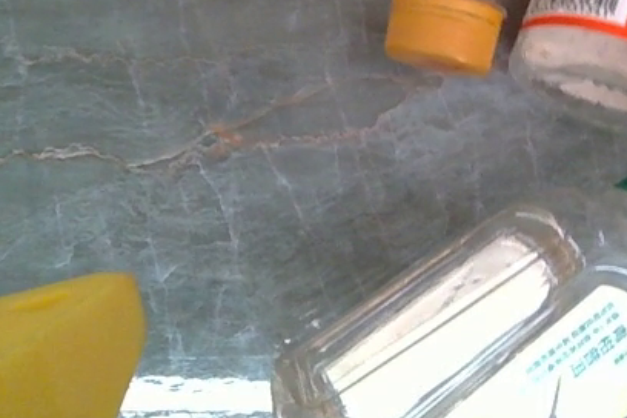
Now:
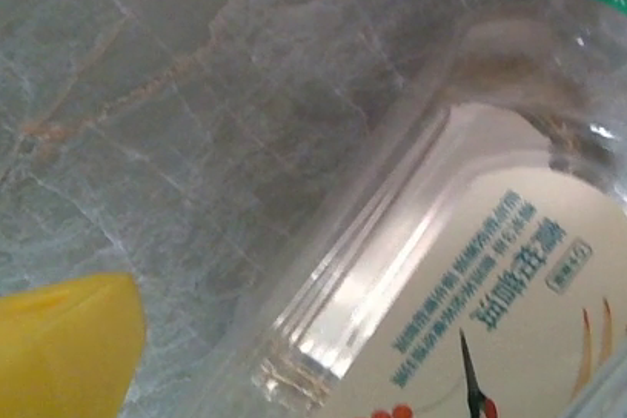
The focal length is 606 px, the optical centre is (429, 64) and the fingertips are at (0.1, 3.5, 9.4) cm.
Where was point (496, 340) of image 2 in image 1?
[574, 386]
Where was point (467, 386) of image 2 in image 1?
[552, 409]
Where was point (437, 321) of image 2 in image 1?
[551, 362]
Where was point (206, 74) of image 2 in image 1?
[361, 147]
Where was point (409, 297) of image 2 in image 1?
[540, 344]
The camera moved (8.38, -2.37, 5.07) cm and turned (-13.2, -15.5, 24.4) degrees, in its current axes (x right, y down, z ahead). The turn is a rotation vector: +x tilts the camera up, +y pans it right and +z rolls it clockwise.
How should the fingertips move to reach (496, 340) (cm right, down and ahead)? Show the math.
Same point in image 1: (574, 386)
Lens distortion: small
Corrected for the turn = (574, 386) rotated by (13.2, 15.5, -24.4) degrees = (843, 132)
Parallax in x = 843 - 496 = 347 px
Pixels from centre = 843 - 429 = 414 px
Depth = (focal length * move right - pixels from centre * move ahead) / parallax = (606 * 8.38 - 414 * 5.07) / 347 = (5078.28 - 2098.98) / 347 = 2979.3 / 347 = 8.6 cm
Right of the camera = (x - centre x) * depth / focal length = (496 - 429) * 8.6 / 606 = 1.0 cm
Down from the camera = (y - centre y) * depth / focal length = (340 - 64) * 8.6 / 606 = 3.9 cm
From the fingertips = (right, down, depth) - fingertips = (1.0, 3.9, 8.6) - (0.1, 3.5, 9.4) = (0.9, 0.4, -0.8) cm
Would closing now pinch that exact spot? yes
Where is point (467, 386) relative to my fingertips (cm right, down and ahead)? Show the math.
Same point in image 1: (552, 409)
Lens distortion: small
Corrected for the turn = (552, 409) rotated by (13.2, 15.5, -24.4) degrees = (826, 160)
Parallax in x = 826 - 467 = 359 px
Pixels from centre = 826 - 429 = 397 px
Depth = (focal length * move right - pixels from centre * move ahead) / parallax = (606 * 8.38 - 397 * 5.07) / 359 = (5078.28 - 2012.79) / 359 = 3065.49 / 359 = 8.5 cm
Right of the camera = (x - centre x) * depth / focal length = (467 - 429) * 8.5 / 606 = 0.5 cm
Down from the camera = (y - centre y) * depth / focal length = (386 - 64) * 8.5 / 606 = 4.5 cm
From the fingertips = (right, down, depth) - fingertips = (0.5, 4.5, 8.5) - (0.1, 3.5, 9.4) = (0.4, 1.0, -0.9) cm
Would closing now pinch that exact spot? yes
